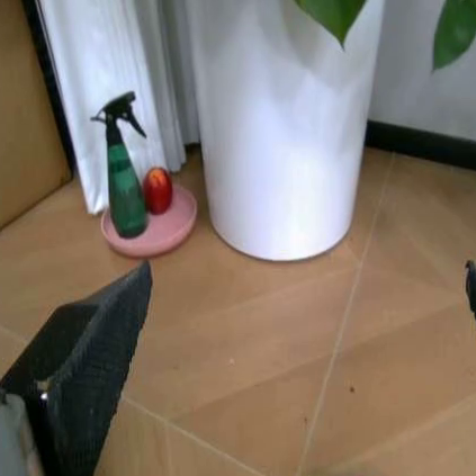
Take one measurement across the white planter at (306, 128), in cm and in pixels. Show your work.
True span ~ 32.0 cm
Edges: (200, 128), (364, 128)
Span in pixels = 364 - 200 = 164 px
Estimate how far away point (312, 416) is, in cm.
54.3
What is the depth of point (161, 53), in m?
0.829
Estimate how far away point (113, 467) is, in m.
0.499
